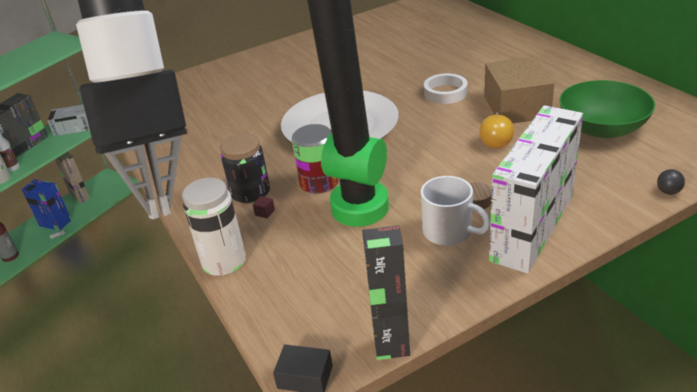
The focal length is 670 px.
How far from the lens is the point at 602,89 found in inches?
52.97

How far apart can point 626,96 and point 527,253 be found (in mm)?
526

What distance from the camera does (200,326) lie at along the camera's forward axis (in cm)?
189.8

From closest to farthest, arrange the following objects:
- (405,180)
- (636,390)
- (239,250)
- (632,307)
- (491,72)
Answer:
(239,250)
(405,180)
(491,72)
(636,390)
(632,307)

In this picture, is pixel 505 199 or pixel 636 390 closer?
pixel 505 199

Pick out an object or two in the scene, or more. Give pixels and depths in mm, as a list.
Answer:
- ball (670, 181): 1099 mm
- box (387, 291): 830 mm
- jar (244, 167): 1170 mm

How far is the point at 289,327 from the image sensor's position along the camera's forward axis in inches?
38.18

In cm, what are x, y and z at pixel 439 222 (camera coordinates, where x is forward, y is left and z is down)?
(105.3, -14.4, 4.1)

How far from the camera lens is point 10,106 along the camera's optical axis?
212.0 cm

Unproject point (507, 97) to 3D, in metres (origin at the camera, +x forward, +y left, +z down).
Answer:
(1.315, -0.313, -0.194)

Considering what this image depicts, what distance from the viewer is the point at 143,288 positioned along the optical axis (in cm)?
204.8

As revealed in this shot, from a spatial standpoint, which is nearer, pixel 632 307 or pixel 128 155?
pixel 128 155

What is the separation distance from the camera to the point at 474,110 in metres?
1.407

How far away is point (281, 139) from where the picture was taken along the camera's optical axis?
54.73 inches

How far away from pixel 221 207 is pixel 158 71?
37.0 cm

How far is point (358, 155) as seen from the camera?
1.066 m

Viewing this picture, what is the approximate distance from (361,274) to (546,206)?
29.9 cm

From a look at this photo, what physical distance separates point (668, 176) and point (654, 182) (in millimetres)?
54
